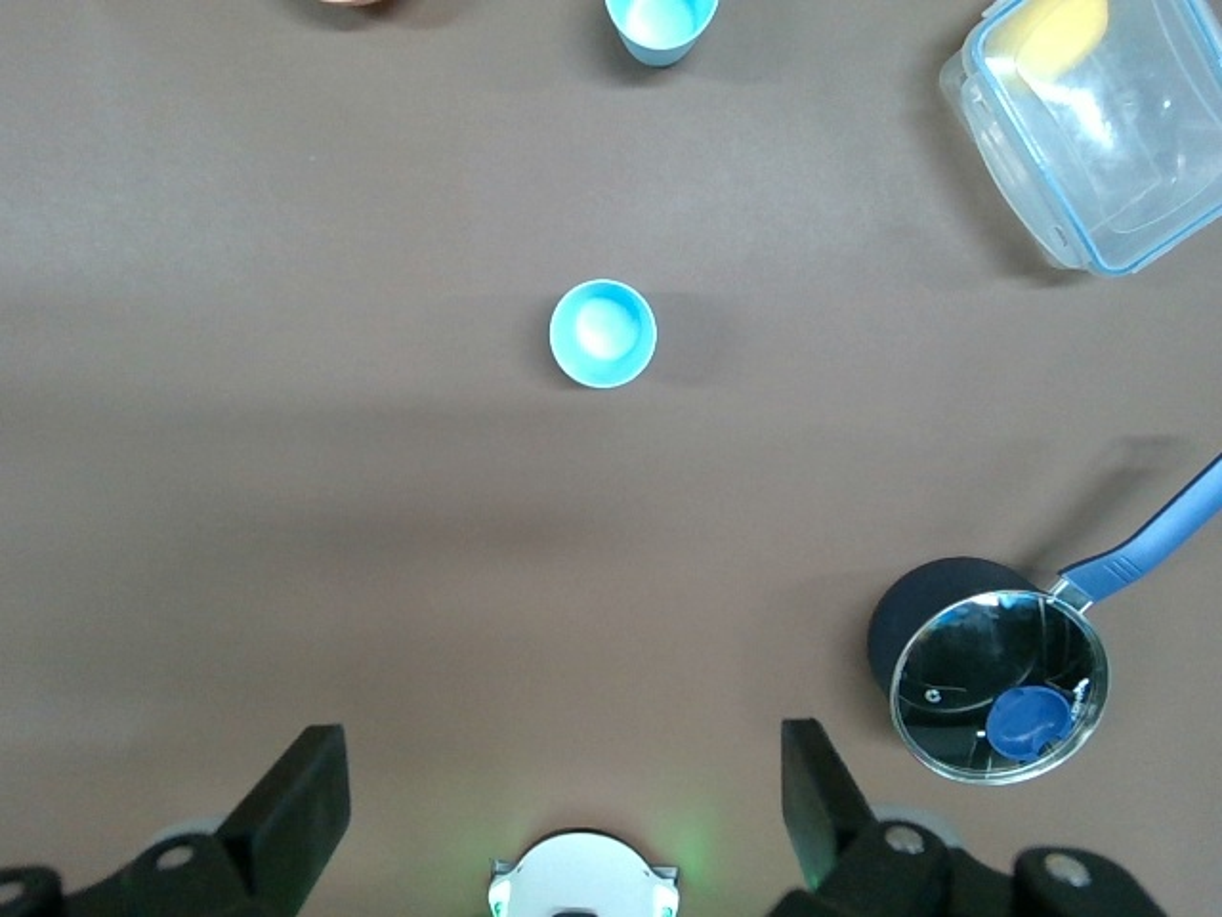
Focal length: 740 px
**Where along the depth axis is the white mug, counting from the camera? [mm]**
This photo doesn't show any white mug.

**What is the depth value of the dark pot? [mm]**
Around 596 mm

